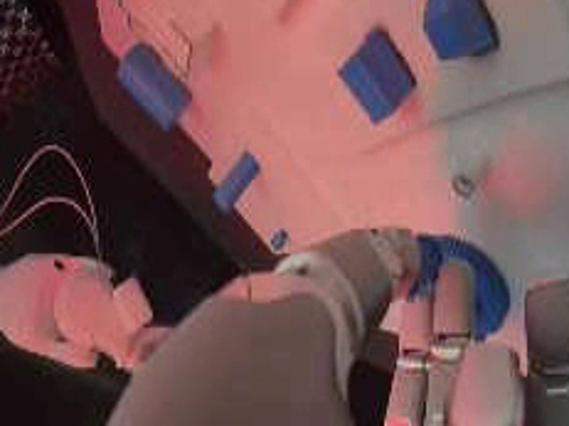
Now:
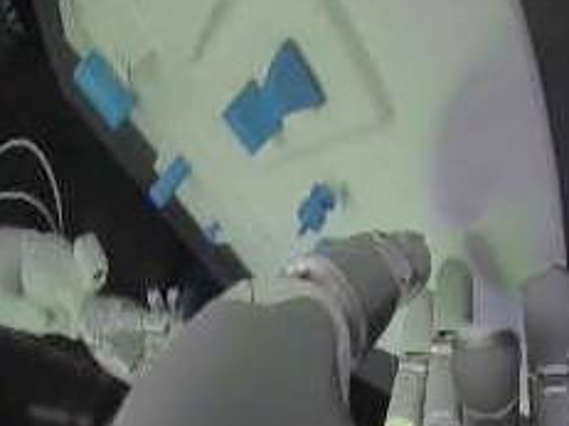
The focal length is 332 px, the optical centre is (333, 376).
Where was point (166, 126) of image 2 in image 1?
[229, 120]
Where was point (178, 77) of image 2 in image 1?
[253, 51]
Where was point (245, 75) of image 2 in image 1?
[363, 26]
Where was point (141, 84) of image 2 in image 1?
[198, 72]
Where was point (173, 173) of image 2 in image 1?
[235, 176]
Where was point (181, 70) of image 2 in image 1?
[258, 39]
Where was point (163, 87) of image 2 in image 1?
[229, 70]
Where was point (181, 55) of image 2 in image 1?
[262, 16]
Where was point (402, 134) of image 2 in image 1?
out of view
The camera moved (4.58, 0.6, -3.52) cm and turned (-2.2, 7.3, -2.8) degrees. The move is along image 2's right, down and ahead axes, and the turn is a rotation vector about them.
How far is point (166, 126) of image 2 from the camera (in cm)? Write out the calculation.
Match in image 1: (229, 120)
Lens distortion: too large to triangulate
Estimated depth: about 23.8 cm
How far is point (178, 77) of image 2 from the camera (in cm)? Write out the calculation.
Match in image 1: (253, 51)
Lens distortion: too large to triangulate
Estimated depth: about 16.6 cm
